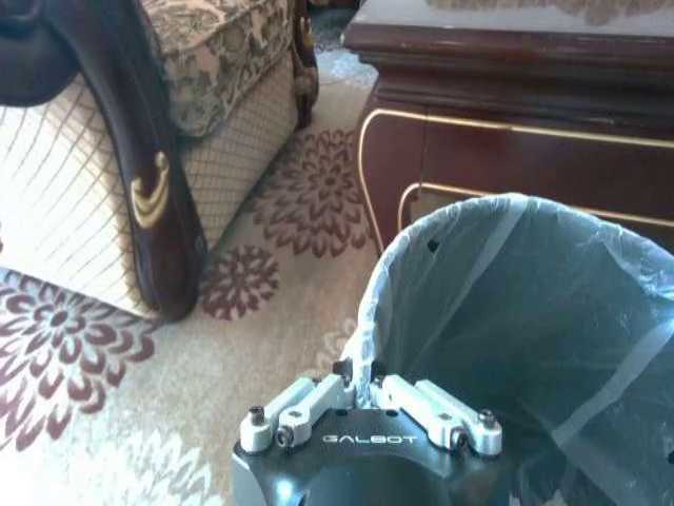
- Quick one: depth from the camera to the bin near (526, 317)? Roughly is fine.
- roughly 24cm
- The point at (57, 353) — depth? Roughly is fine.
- roughly 83cm
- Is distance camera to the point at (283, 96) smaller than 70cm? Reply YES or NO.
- NO
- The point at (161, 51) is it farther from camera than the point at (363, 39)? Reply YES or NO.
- YES
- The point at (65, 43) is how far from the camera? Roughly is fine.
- roughly 54cm
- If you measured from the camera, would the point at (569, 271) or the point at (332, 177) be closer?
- the point at (569, 271)
